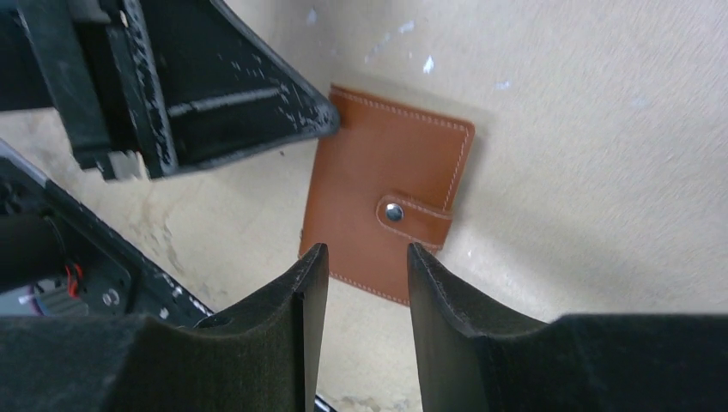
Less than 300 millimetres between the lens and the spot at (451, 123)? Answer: yes
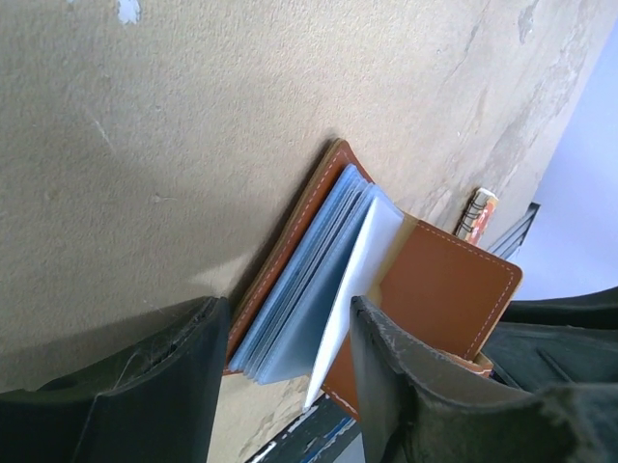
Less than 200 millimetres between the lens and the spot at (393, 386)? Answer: yes
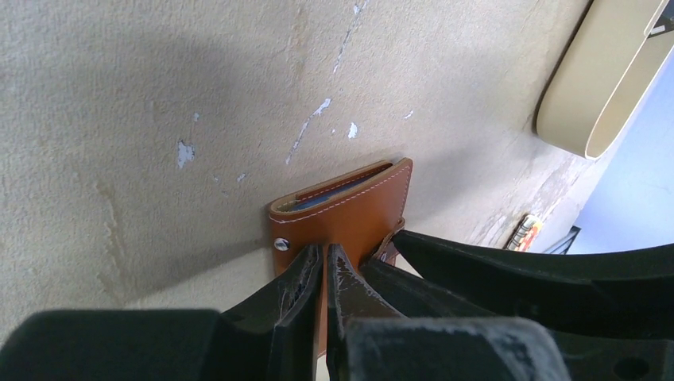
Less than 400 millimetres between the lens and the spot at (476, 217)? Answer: yes
